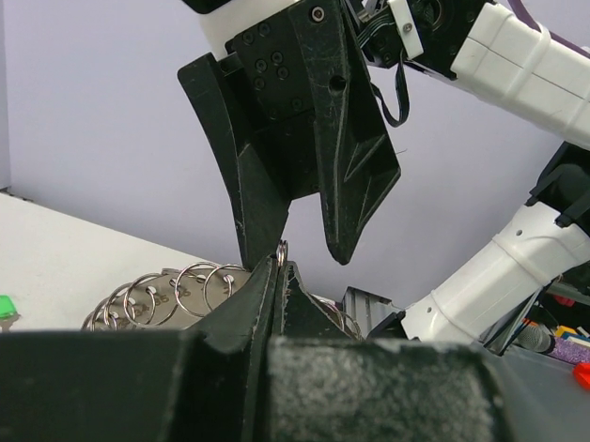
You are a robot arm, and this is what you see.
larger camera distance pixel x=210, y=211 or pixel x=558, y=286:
Pixel x=558, y=286.
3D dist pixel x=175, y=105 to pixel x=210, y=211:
206 mm.
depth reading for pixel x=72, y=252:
611 mm.
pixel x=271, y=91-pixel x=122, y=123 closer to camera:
Pixel x=271, y=91.
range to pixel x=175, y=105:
660 mm.
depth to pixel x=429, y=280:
718 mm.
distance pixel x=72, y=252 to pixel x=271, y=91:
559 mm.
